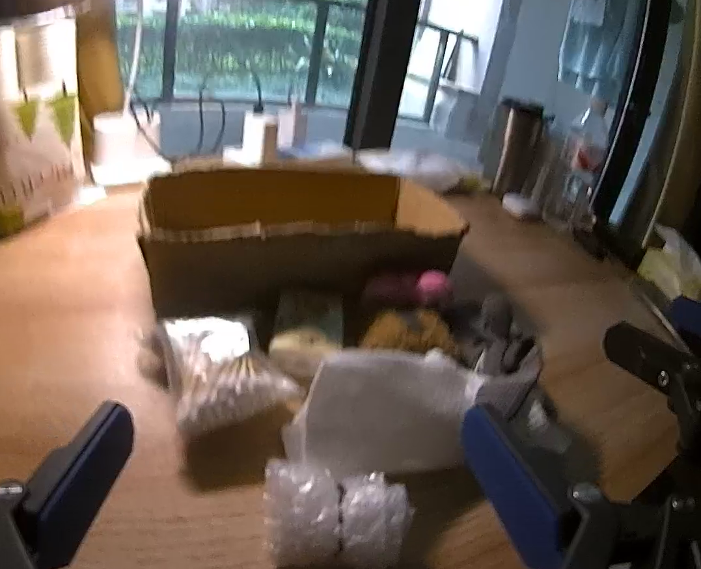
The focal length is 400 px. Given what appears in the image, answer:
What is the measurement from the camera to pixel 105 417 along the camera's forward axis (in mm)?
89

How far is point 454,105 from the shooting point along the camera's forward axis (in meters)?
2.150

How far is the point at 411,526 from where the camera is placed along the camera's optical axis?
0.183 m

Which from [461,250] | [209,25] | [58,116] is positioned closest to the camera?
[58,116]

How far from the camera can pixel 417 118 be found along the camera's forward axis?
2247 millimetres

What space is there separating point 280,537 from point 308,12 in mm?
2136

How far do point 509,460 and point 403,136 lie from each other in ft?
7.405

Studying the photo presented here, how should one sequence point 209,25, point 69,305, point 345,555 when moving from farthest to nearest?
1. point 209,25
2. point 69,305
3. point 345,555

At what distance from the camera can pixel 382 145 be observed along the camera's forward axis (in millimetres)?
712

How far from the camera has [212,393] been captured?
19.3 cm

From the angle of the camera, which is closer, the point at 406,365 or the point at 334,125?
the point at 406,365

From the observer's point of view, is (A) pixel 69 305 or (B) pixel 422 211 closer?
(A) pixel 69 305

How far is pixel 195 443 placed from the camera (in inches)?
7.62

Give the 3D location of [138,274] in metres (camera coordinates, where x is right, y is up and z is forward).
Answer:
(-0.172, 0.009, 0.294)

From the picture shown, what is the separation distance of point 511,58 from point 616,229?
1.979 meters

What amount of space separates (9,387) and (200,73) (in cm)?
191.2

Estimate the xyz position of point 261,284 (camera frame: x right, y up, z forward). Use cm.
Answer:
(-6.2, 0.0, 27.5)

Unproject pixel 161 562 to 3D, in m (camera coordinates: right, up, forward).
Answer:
(-0.082, -0.129, 0.135)

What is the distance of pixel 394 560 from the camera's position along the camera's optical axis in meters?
0.140

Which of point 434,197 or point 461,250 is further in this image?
point 461,250

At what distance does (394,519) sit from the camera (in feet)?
0.486

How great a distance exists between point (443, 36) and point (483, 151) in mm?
1919

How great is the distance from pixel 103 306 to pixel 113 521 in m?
0.167
